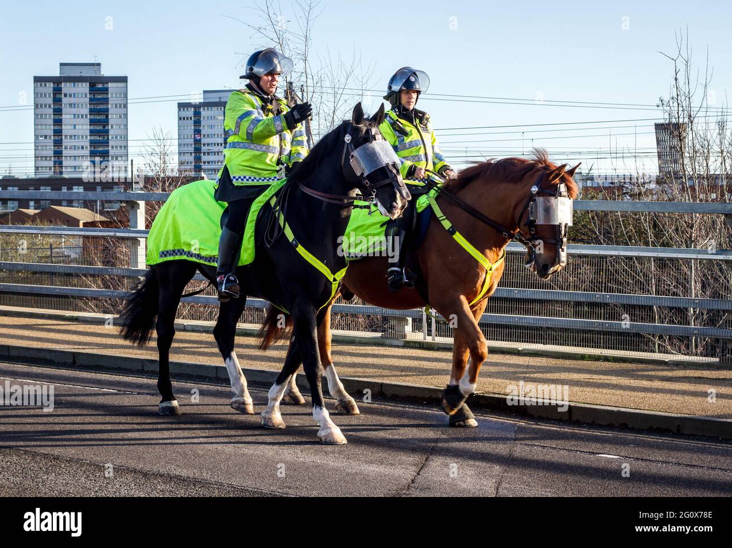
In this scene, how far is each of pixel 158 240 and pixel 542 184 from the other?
12.3ft

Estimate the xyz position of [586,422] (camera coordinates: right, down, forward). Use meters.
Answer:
(2.08, 1.40, 7.96)

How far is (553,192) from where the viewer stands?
7.18 m

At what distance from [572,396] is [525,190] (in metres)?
2.31

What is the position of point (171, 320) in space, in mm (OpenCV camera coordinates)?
(-1890, 450, 8239)

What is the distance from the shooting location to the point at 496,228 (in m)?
7.52

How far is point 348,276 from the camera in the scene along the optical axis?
8.66 meters

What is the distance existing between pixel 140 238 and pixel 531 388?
673 centimetres

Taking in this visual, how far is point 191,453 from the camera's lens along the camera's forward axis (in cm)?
640

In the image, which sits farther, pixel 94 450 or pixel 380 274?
pixel 380 274

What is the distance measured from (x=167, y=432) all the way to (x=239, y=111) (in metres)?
2.87

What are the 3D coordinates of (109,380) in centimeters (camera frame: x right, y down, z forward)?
(-285, 119, 941)

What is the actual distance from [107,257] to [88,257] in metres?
0.35

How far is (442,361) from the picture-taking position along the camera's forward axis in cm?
1040

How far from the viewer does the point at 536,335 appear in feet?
36.6

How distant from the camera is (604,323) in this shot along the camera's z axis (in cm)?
1050

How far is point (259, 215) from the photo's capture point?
7.40 metres

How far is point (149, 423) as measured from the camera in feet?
24.3

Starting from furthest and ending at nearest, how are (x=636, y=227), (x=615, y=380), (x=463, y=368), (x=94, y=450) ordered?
(x=636, y=227) > (x=615, y=380) > (x=463, y=368) > (x=94, y=450)

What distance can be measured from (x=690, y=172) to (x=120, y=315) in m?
12.2
